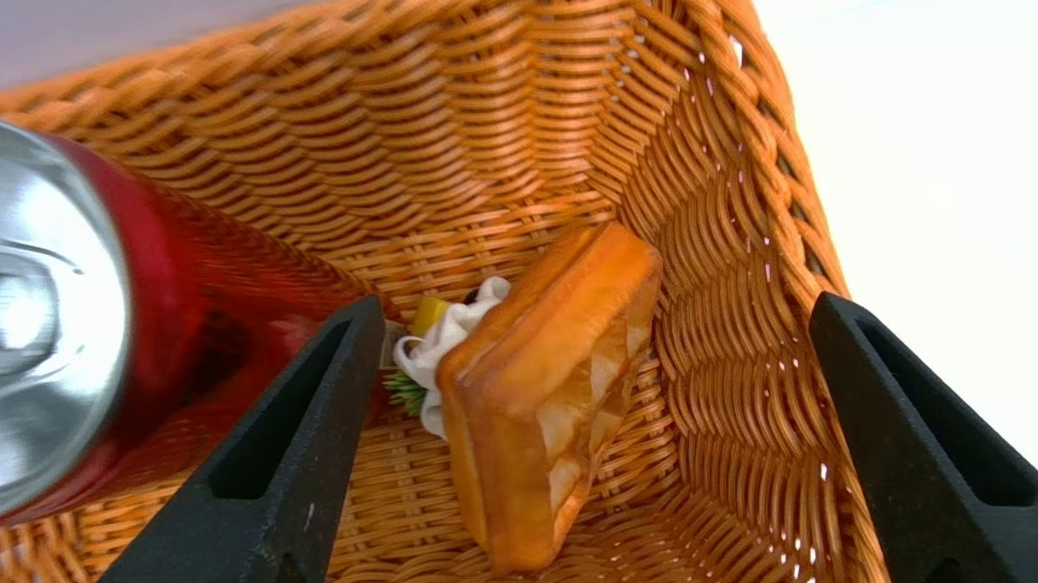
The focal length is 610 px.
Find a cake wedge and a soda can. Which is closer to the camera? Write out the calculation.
Cake wedge: at (547, 392), depth ≈ 16.7 cm
Soda can: at (41, 308), depth ≈ 8.2 cm
Comparison: 8.2 < 16.7
Closer: soda can
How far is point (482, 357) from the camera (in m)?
0.17
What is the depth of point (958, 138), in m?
0.24
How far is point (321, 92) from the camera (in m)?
0.16
